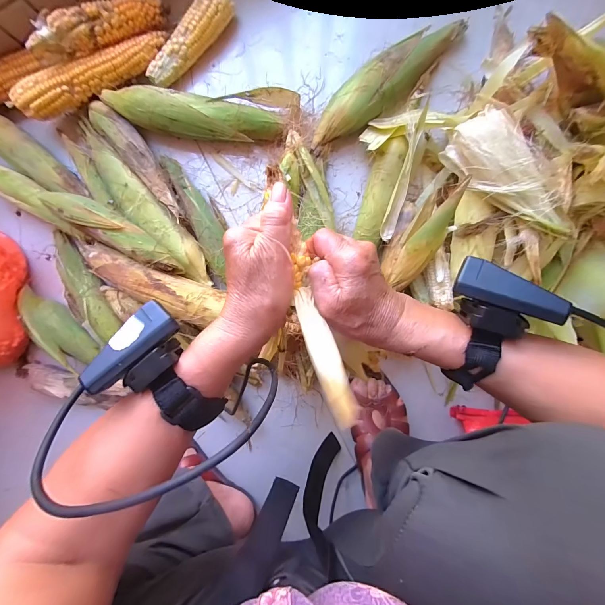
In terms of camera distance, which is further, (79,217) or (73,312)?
(73,312)

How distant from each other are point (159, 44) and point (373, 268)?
1.478 feet

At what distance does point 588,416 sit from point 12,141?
2.231 ft

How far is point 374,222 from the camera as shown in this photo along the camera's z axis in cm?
40.4

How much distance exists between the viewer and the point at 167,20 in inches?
15.82

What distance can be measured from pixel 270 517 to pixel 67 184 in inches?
20.05

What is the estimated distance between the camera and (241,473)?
495mm

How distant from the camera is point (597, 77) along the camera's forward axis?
324mm

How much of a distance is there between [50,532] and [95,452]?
4.3 centimetres

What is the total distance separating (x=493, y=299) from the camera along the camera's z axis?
0.669 ft

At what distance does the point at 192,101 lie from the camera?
0.389 m

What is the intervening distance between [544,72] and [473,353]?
39.6 centimetres

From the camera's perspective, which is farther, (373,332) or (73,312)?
(73,312)

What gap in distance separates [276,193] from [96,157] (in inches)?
14.01

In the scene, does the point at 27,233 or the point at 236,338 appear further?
the point at 27,233

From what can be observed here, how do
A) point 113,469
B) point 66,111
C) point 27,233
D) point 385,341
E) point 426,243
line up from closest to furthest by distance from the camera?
point 113,469 → point 385,341 → point 426,243 → point 66,111 → point 27,233

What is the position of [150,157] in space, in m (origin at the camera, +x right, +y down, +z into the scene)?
(-0.209, -0.199, 0.402)

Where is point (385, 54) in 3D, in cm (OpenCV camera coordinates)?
(10.9, -32.5, 38.4)

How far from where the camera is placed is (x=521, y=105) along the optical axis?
1.147 feet

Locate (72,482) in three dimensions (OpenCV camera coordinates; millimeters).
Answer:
(-147, 115, 188)

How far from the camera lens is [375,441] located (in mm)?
404

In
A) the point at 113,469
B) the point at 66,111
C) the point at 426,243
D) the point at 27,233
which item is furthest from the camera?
the point at 27,233

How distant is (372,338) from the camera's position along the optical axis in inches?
9.34
